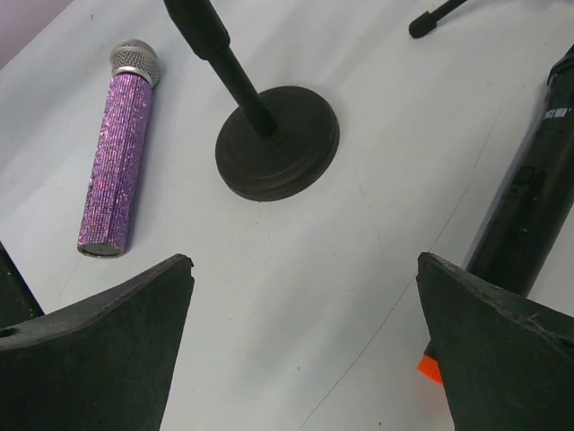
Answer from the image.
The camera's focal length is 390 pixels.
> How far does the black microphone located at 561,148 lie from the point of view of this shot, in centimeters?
20.9 cm
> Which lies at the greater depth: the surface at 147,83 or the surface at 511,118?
The surface at 147,83
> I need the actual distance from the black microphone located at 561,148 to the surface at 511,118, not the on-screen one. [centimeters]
6.8 cm
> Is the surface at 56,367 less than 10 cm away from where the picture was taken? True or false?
True
